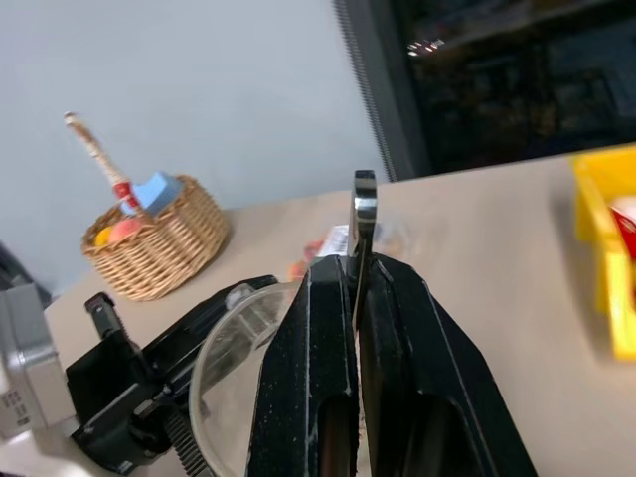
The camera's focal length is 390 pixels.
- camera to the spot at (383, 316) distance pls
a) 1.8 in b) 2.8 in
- b
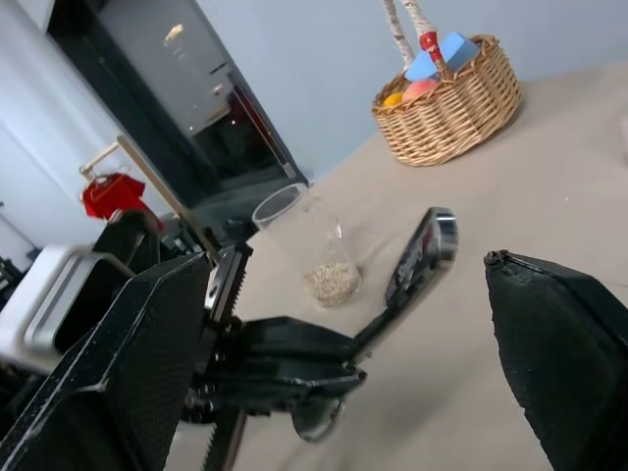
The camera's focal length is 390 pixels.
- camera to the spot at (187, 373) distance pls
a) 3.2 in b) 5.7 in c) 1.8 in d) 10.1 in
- a
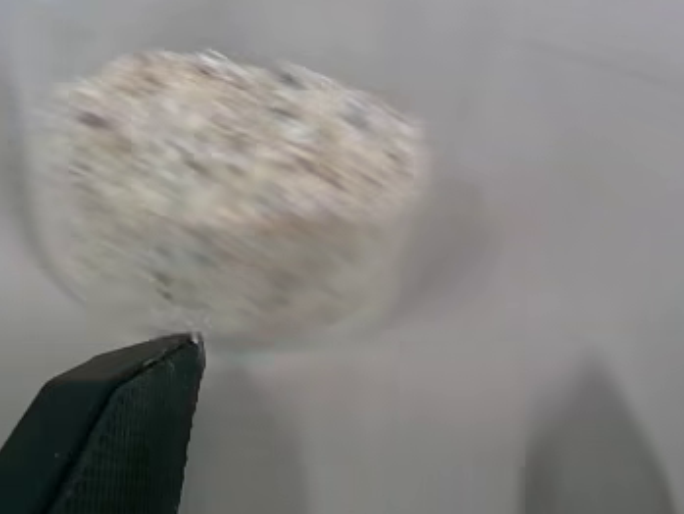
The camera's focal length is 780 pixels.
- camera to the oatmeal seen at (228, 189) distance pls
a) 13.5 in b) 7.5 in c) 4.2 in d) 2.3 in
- c
